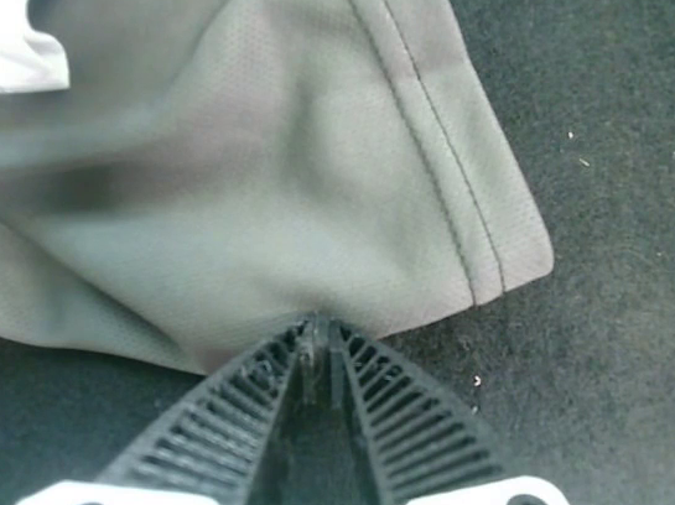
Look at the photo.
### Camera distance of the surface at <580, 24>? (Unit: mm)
That's 149 millimeters.

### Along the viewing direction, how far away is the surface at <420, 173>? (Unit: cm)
About 13.6 centimeters.

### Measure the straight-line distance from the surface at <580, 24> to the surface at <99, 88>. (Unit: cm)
Close to 12.8 centimeters.

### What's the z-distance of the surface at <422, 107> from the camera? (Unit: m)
0.137 meters from the camera.

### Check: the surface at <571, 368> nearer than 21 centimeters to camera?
yes

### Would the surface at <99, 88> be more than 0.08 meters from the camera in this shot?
yes

